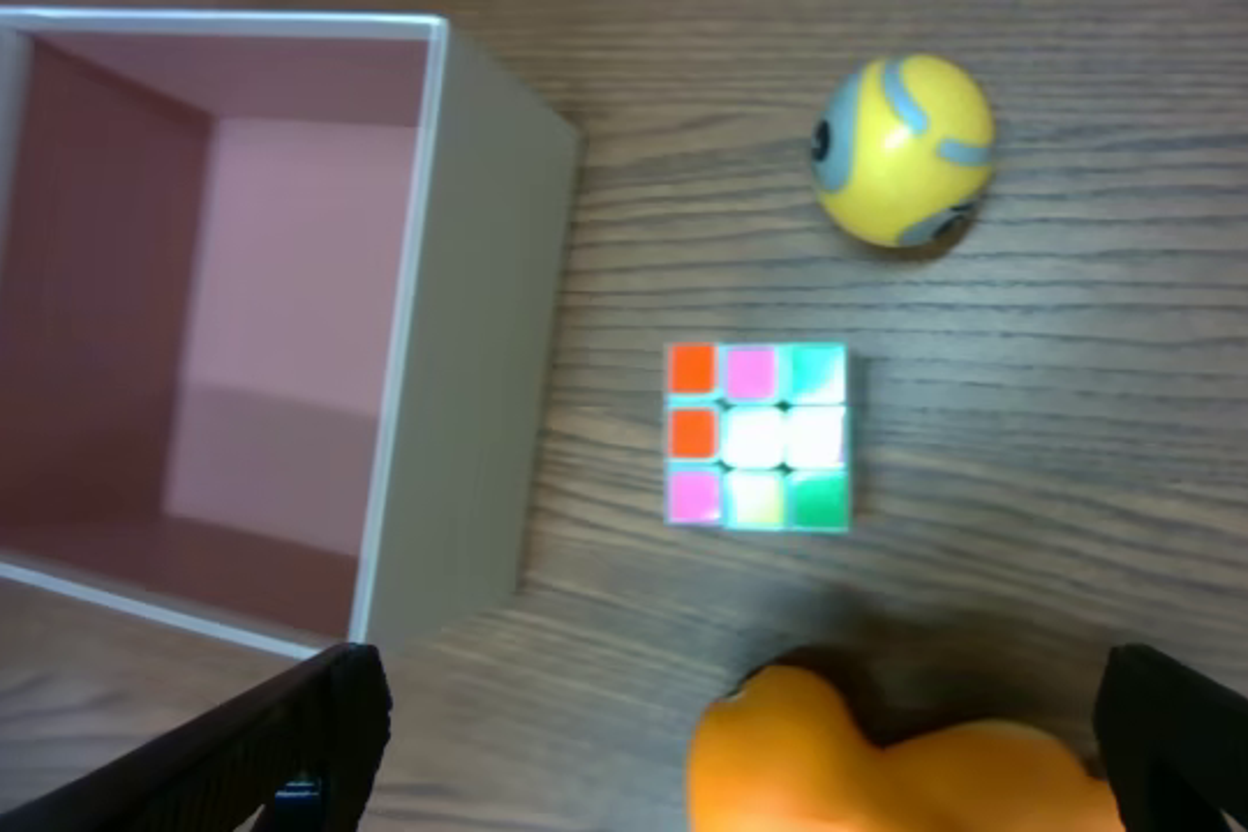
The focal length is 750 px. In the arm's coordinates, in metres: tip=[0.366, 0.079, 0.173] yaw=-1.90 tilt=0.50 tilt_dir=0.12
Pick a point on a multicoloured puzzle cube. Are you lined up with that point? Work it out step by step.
Multicoloured puzzle cube: pixel (754, 394)
Where the gripper would land: (831, 540)
Offset right in the image ≈ -0.023 m
Offset up in the image ≈ 0.043 m
Image right, in the arm's axes = (cos(yaw), sin(yaw)) = (cos(-1.90), sin(-1.90)) = (-0.323, -0.946)
Image up, in the arm's axes = (-sin(yaw), cos(yaw)) = (0.946, -0.323)
Move = offset right × image right + offset up × image up = -0.023 × (-0.323, -0.946) + 0.043 × (0.946, -0.323) = (0.048, 0.008) m
Goal = tip + move = (0.366, 0.079) + (0.048, 0.008) = (0.414, 0.087) m
Length of the move = √(0.048² + 0.008²) = 0.049 m
Lined up (within 0.02 m)? 0.049 ≥ 0.02, so no
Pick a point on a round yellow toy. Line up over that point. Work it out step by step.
Round yellow toy: pixel (904, 135)
Where the gripper would land: (831, 540)
Offset right in the image ≈ 0.020 m
Offset up in the image ≈ 0.116 m
Image right, in the arm's axes = (cos(yaw), sin(yaw)) = (cos(-1.90), sin(-1.90)) = (-0.323, -0.946)
Image up, in the arm's axes = (-sin(yaw), cos(yaw)) = (0.946, -0.323)
Move = offset right × image right + offset up × image up = 0.020 × (-0.323, -0.946) + 0.116 × (0.946, -0.323) = (0.103, -0.056) m
Goal = tip + move = (0.366, 0.079) + (0.103, -0.056) = (0.469, 0.023) m
Length of the move = √(0.103² + (-0.056)²) = 0.117 m
Lined up to begin with (within 0.02 m)? 0.117 ≥ 0.02, so no
